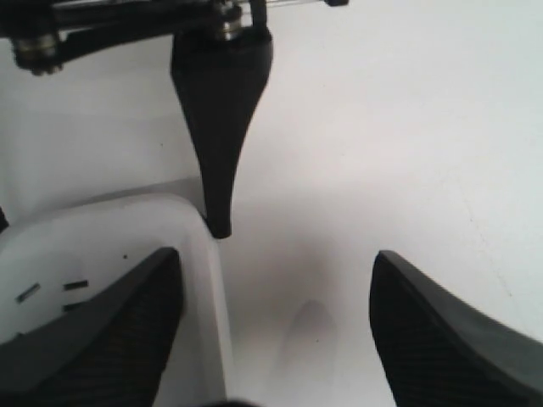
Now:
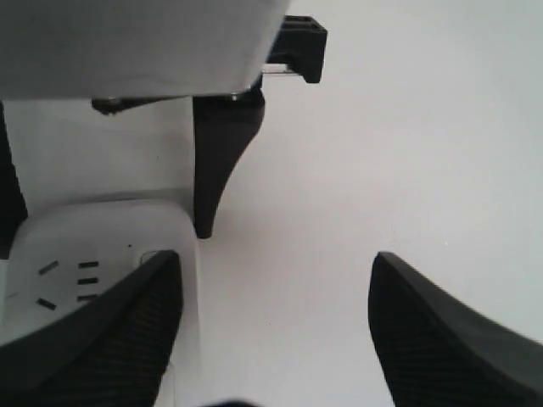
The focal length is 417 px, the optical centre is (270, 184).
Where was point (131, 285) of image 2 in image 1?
on the gripper
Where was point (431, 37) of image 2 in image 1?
out of view
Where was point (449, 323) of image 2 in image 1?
on the gripper
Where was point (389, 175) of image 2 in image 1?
[472, 89]
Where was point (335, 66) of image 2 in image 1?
out of view
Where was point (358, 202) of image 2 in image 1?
[430, 130]
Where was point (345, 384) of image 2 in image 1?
hidden
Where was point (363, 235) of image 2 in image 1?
[442, 175]
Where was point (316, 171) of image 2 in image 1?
[366, 94]
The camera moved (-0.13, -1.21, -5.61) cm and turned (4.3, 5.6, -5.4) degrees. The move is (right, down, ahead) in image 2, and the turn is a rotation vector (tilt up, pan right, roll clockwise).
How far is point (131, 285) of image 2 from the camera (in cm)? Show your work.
Match in image 1: it moves with the camera, so can't triangulate
Estimated depth ≈ 9.3 cm
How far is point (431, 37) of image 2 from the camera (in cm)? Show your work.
Match in image 1: out of view, so can't triangulate
Estimated depth ≈ 25.6 cm
